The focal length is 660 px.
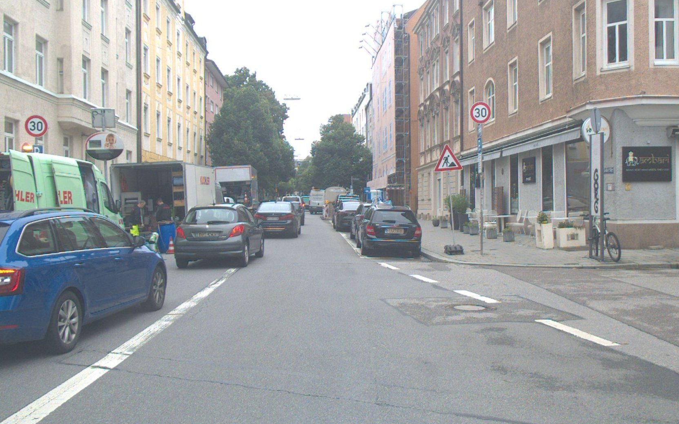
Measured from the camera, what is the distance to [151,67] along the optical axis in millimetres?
46270

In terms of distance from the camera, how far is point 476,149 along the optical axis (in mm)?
32717

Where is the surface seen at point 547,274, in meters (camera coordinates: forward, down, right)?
(13.73, 1.25, 4.37)

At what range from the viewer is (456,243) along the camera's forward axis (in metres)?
22.5

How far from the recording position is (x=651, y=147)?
17746mm

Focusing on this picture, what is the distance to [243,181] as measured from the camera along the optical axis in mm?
46108

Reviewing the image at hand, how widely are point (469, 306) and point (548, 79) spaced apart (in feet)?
52.5

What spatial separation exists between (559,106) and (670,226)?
577 cm

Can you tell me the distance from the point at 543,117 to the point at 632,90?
19.6 ft

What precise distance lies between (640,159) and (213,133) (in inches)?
2029

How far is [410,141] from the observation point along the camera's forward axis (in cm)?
5454

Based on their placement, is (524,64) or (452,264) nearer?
(452,264)

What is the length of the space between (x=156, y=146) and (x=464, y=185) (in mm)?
23302

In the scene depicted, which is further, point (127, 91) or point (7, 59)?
point (127, 91)

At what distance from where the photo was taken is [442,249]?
20.4 metres

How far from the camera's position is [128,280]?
27.5 feet

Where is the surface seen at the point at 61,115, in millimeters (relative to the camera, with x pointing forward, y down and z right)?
(29407, -4071, -12263)

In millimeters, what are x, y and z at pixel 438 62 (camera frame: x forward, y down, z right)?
(42873, -9323, 6484)

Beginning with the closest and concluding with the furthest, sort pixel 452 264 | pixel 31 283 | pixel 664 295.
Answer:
pixel 31 283 → pixel 664 295 → pixel 452 264

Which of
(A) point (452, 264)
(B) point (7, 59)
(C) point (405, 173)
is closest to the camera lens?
(A) point (452, 264)

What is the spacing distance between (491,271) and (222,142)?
52.3m

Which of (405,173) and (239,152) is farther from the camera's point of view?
(239,152)

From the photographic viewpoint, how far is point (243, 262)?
1561cm
